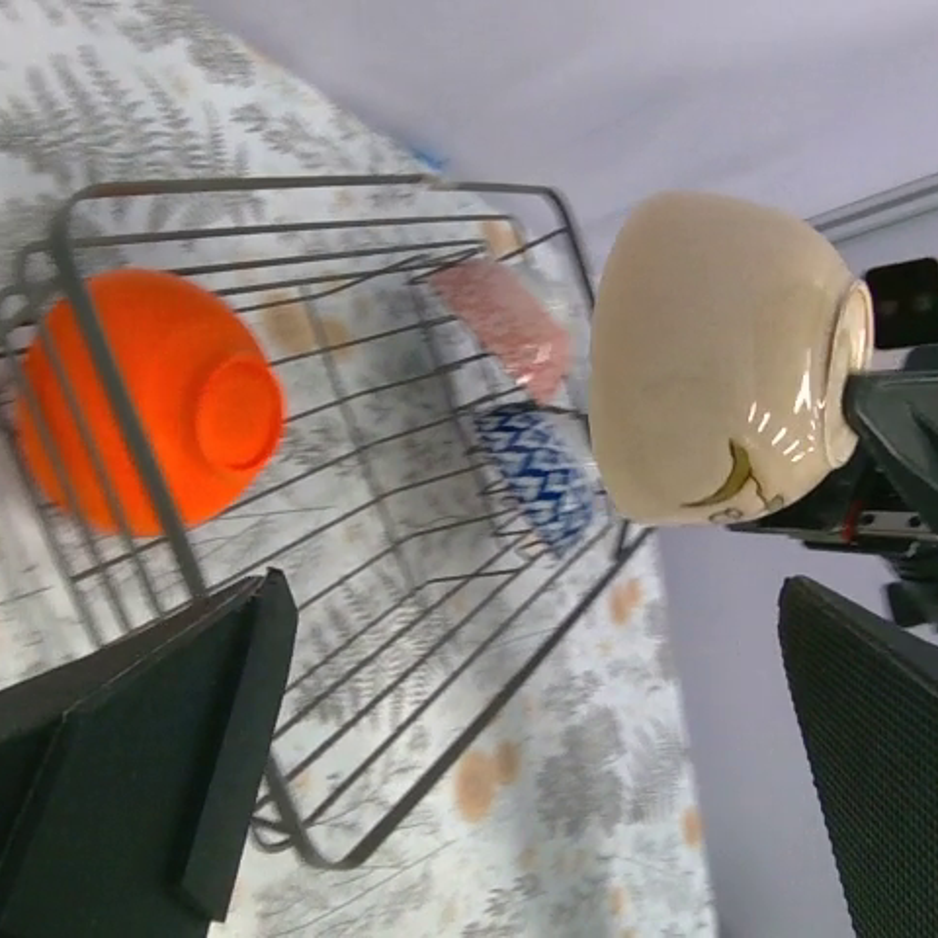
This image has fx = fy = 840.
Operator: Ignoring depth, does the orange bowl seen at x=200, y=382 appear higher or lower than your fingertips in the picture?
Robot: Higher.
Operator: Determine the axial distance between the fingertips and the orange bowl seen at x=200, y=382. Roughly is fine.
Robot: Around 0.15 meters.
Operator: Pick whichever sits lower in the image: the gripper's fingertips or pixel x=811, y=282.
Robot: The gripper's fingertips.
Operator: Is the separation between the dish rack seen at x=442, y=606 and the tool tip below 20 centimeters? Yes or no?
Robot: No.
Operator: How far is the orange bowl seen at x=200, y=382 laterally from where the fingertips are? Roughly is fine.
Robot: Left 0.13 meters.
